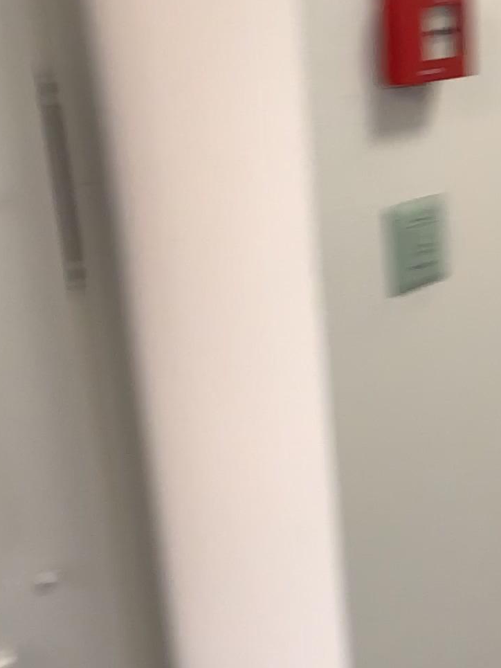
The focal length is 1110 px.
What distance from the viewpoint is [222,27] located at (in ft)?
3.58

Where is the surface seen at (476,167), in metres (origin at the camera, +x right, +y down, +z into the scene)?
(0.23, -0.17, 1.16)

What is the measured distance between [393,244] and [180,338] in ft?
0.91

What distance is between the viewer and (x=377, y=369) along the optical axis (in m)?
1.09

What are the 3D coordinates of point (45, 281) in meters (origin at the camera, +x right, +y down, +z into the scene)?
(-0.21, -0.05, 1.14)

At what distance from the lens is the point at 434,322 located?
114 centimetres

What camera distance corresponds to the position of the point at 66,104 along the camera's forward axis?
1130 millimetres

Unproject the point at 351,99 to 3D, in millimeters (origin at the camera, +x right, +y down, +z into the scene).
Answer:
(92, -210, 1015)

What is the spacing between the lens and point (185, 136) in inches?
44.9

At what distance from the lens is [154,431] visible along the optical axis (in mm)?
1240

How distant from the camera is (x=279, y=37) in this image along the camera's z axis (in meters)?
1.03

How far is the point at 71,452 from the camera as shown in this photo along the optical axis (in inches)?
46.6

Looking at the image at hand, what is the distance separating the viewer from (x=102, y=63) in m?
1.22
